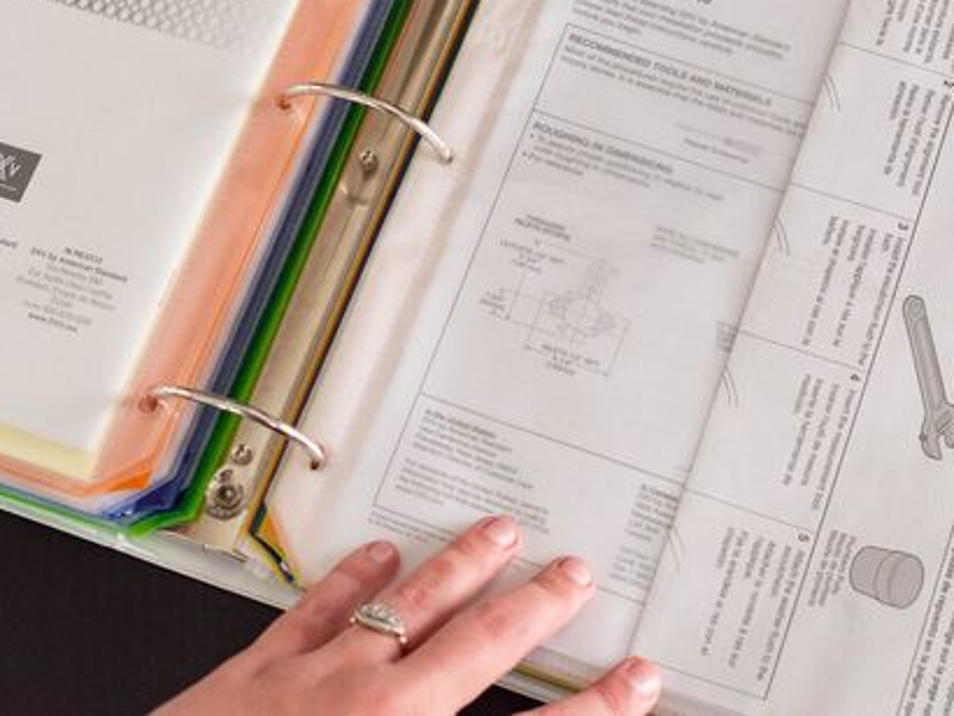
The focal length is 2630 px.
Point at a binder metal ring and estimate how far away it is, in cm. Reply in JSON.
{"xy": [245, 412], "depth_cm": 83.2}
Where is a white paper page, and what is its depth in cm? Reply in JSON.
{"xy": [603, 217], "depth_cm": 86.5}
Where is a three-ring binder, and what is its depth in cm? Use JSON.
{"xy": [373, 156], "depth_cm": 88.8}
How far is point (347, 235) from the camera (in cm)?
88.2
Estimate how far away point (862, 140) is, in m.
0.87
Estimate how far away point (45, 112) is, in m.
0.86
